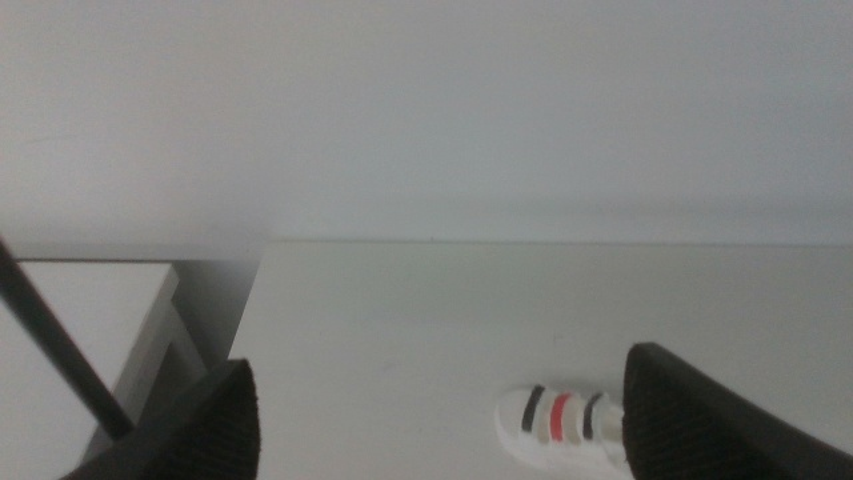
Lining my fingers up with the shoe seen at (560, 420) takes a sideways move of 10 cm right.
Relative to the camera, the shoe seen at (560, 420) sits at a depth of 46 cm.
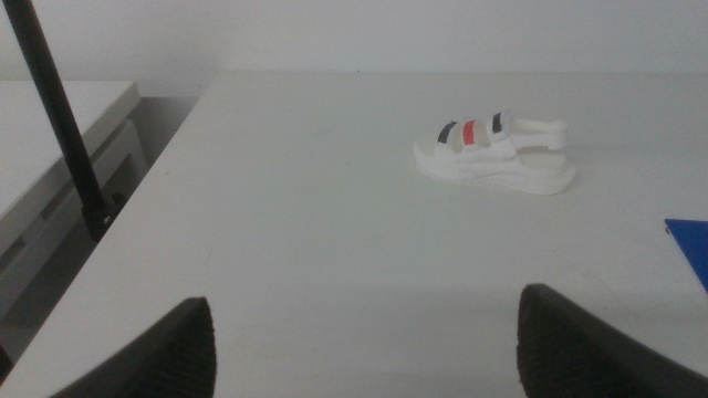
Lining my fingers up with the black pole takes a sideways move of 24 cm left.
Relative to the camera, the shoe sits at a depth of 41 cm.
